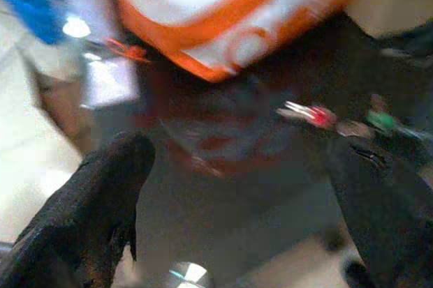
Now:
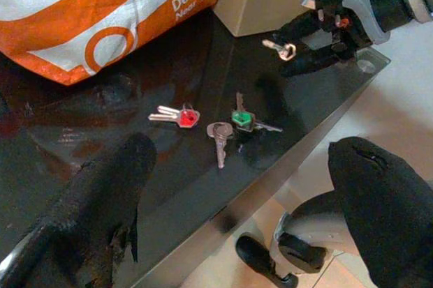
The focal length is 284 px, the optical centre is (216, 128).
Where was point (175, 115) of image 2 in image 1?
[304, 112]
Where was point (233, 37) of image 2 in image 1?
[368, 36]
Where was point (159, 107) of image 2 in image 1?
[288, 104]
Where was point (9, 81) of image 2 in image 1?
[161, 77]
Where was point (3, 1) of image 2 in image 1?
[171, 8]
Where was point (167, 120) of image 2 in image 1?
[297, 117]
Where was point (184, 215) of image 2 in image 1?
[312, 212]
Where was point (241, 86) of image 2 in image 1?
[376, 87]
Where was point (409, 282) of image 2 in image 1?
on the gripper
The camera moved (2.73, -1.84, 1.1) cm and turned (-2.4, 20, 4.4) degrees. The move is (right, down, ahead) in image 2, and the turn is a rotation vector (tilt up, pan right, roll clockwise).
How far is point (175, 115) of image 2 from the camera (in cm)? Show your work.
In image 1: (304, 112)
Lens distortion: small
Corrected for the turn = (304, 112) rotated by (2.4, -20, -4.4) degrees = (201, 98)
Shift in x = 201 - 175 = 26 px
Pixels from centre = 201 - 216 = -15 px
Depth = (focal length * move right - pixels from centre * move ahead) / shift = (284 * 2.73 - (-15) * 1.1) / 26 = (775.32 - (-16.5)) / 26 = 791.82 / 26 = 30.5 cm
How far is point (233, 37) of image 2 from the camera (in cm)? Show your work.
In image 1: (368, 36)
Lens distortion: small
Corrected for the turn = (368, 36) rotated by (2.4, -20, -4.4) degrees = (251, 26)
Shift in x = 251 - 233 = 18 px
Pixels from centre = 251 - 216 = 35 px
Depth = (focal length * move right - pixels from centre * move ahead) / shift = (284 * 2.73 - 35 * 1.1) / 18 = (775.32 - 38.5) / 18 = 736.82 / 18 = 40.9 cm
